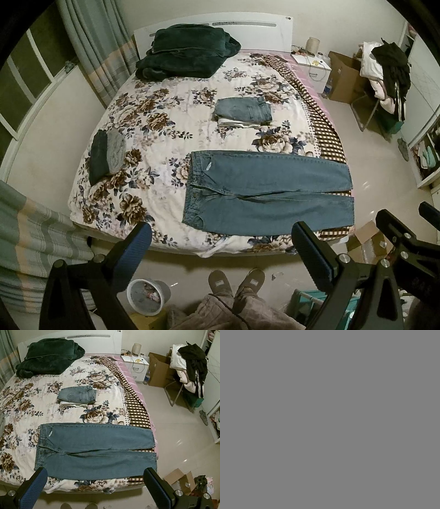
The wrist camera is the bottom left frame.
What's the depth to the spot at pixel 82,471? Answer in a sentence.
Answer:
In this image, the depth of the spot at pixel 82,471 is roughly 0.675 m.
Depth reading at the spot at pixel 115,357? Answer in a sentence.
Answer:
The camera depth at the spot at pixel 115,357 is 1.739 m.
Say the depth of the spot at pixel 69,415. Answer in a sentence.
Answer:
In this image, the depth of the spot at pixel 69,415 is roughly 0.910 m.
